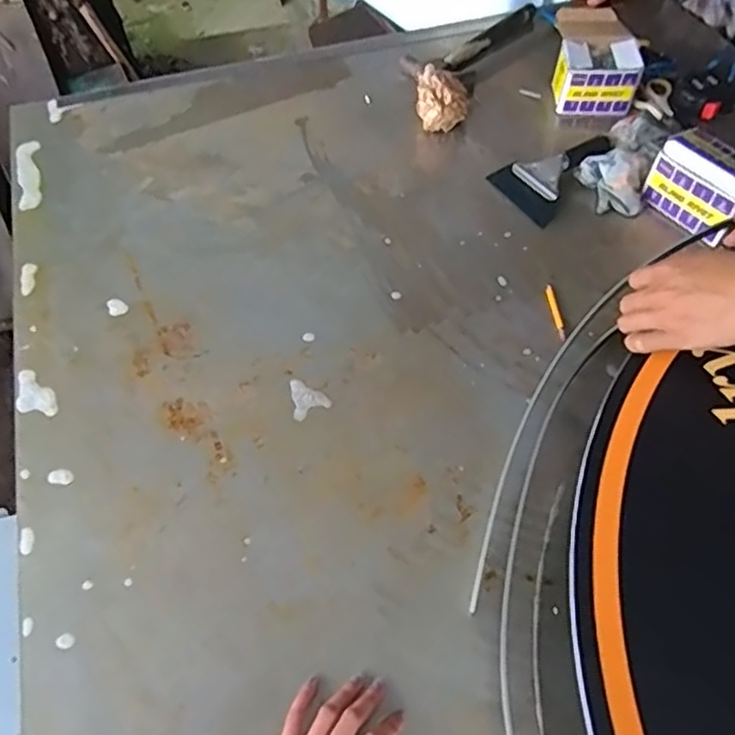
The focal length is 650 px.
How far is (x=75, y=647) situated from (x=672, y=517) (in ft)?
1.80

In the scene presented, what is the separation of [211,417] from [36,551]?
22.1 centimetres

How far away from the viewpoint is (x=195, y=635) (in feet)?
2.03

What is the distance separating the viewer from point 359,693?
1.876 feet

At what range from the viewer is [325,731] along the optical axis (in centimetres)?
54.1

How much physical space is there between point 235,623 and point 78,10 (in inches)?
64.06

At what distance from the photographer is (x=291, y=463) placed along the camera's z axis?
0.71 metres

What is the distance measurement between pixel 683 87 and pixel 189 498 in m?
0.98

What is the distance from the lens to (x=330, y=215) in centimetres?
93.0

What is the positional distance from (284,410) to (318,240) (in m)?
0.28

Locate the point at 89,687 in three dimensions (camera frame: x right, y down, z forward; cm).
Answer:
(-25.5, 29.3, 59.5)

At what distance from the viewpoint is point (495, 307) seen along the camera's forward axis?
0.84m

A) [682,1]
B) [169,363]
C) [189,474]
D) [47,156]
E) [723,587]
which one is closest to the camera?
[723,587]

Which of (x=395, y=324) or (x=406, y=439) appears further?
(x=395, y=324)

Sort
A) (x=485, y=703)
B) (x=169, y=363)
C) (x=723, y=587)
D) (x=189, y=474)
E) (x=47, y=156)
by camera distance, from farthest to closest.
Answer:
1. (x=47, y=156)
2. (x=169, y=363)
3. (x=189, y=474)
4. (x=485, y=703)
5. (x=723, y=587)

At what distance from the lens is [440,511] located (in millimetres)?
678

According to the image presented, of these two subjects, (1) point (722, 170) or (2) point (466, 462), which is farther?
(1) point (722, 170)

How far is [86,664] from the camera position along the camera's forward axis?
0.60 metres

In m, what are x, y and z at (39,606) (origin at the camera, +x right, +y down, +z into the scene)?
(-0.319, 0.232, 0.631)

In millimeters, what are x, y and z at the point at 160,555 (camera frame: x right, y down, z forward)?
(-210, 190, 659)

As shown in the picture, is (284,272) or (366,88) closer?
(284,272)

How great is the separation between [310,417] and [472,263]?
31.6cm

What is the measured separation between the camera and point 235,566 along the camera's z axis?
64.7cm
